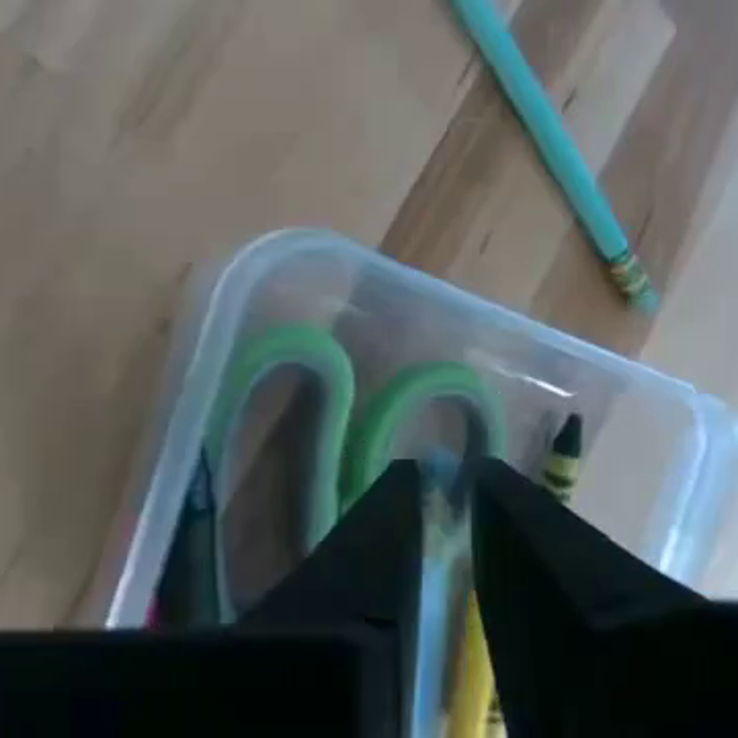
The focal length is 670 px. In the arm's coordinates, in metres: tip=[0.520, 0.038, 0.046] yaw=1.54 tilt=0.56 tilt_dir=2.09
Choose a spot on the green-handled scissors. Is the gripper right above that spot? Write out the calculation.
Green-handled scissors: pixel (353, 441)
Spot straight below the gripper: (351, 447)
Gap right in the image ≈ 0.001 m
Gap up in the image ≈ 0.001 m
Image right, in the arm's axes = (cos(yaw), sin(yaw)) = (cos(1.54), sin(1.54)) = (0.031, 1.000)
Image up, in the arm's axes = (-sin(yaw), cos(yaw)) = (-1.000, 0.031)
Move = gap right × image right + gap up × image up = 0.001 × (0.031, 1.000) + 0.001 × (-1.000, 0.031) = (-0.001, 0.001) m
Goal = tip + move = (0.520, 0.038) + (-0.001, 0.001) = (0.519, 0.039) m
Length of the move = √((-0.001)² + 0.001²) = 0.001 m
Lined up (within 0.02 m)? 0.001 < 0.02, so yes
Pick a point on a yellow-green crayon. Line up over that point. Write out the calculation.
Yellow-green crayon: pixel (566, 443)
Spot straight below the gripper: (351, 447)
Gap right in the image ≈ 0.061 m
Gap up in the image ≈ -0.004 m
Image right, in the arm's axes = (cos(yaw), sin(yaw)) = (cos(1.54), sin(1.54)) = (0.031, 1.000)
Image up, in the arm's axes = (-sin(yaw), cos(yaw)) = (-1.000, 0.031)
Move = gap right × image right + gap up × image up = 0.061 × (0.031, 1.000) + (-0.004) × (-1.000, 0.031) = (0.006, 0.061) m
Goal = tip + move = (0.520, 0.038) + (0.006, 0.061) = (0.526, 0.099) m
Length of the move = √(0.006² + 0.061²) = 0.061 m
Lined up to begin with (within 0.02 m)? 0.061 ≥ 0.02, so no
